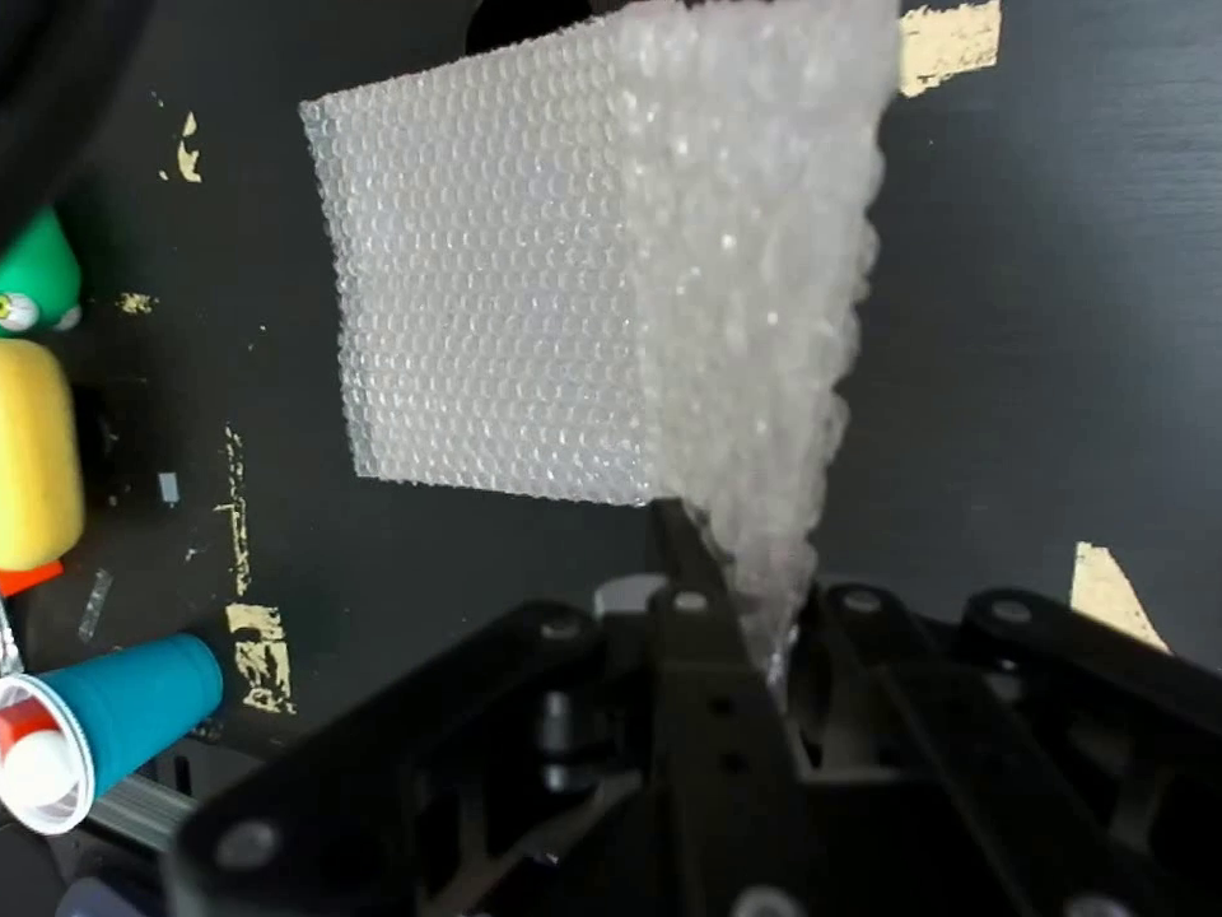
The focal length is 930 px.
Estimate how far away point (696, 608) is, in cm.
12.7
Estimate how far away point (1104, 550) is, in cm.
37.6
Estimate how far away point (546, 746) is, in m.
0.123
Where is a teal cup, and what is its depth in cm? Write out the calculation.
Position in the image: (141, 692)
Endpoints: (80, 731), (219, 667)
Size in the image = √((219 - 80)² + (731 - 667)²) = 153 px
Real size ≈ 9.8 cm
Distance = focal length · real size / size in the image = 930 · 9.8 / 153 = 59.6 cm
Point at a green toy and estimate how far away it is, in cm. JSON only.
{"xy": [17, 301], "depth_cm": 59.0}
